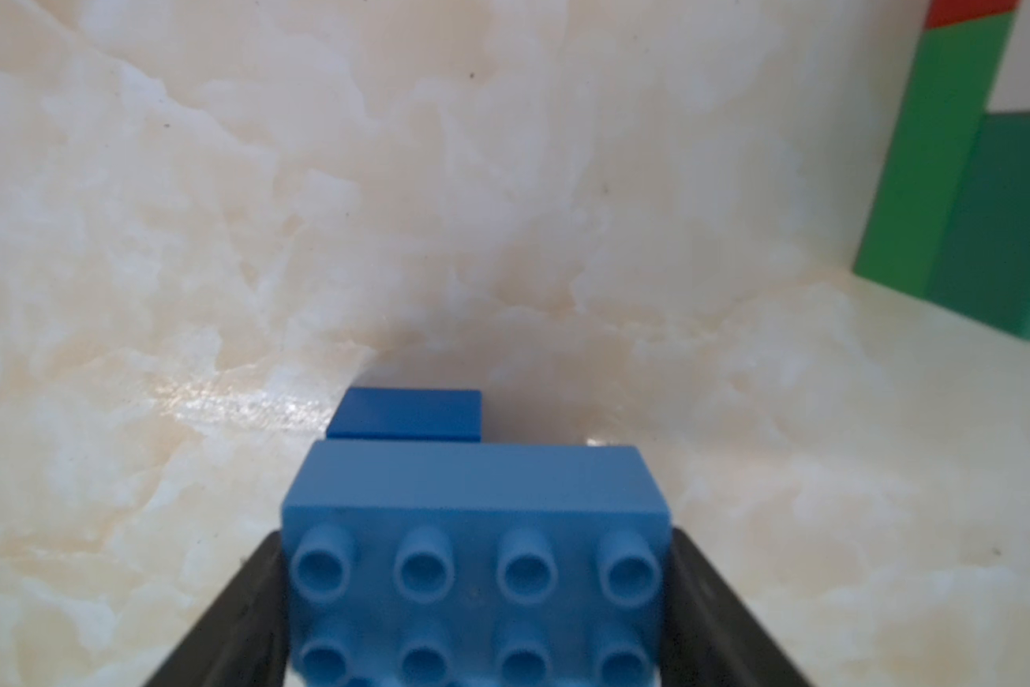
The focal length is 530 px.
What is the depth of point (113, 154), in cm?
11.5
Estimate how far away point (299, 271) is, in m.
0.119
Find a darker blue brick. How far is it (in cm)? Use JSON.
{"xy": [406, 415], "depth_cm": 11.2}
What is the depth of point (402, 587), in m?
0.077
